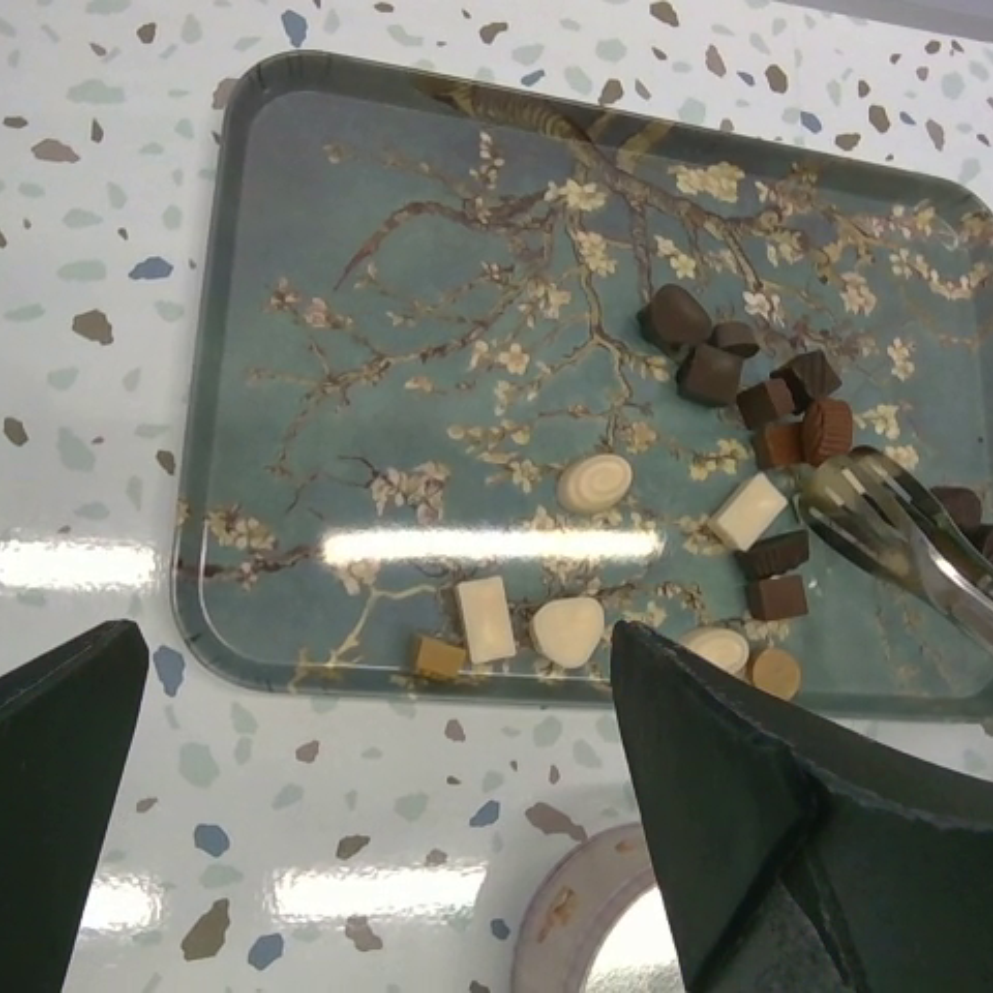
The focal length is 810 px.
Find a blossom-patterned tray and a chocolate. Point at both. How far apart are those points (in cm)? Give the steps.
Blossom-patterned tray: pixel (439, 253), depth ≈ 40.1 cm
Chocolate: pixel (774, 598), depth ≈ 38.7 cm
Difference across the image ≈ 23.4 cm
Depth difference = 40.1 − 38.7 = 1.4 cm
Straight-line distance = √(difference across the image² + depth difference²) = √(23.4² + 1.4²) = 23.4 cm
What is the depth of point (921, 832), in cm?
6.0
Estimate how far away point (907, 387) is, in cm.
44.8
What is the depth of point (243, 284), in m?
0.379
